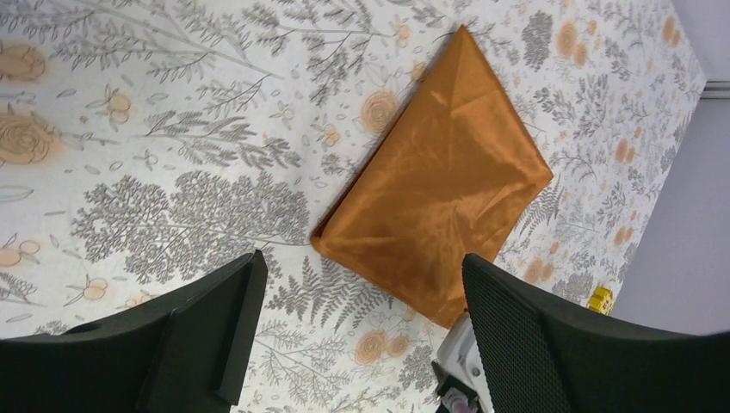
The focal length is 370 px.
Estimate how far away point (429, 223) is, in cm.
38.5
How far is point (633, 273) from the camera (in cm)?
80.8
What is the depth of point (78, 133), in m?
0.210
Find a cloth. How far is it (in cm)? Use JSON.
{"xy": [454, 175], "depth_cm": 38.5}
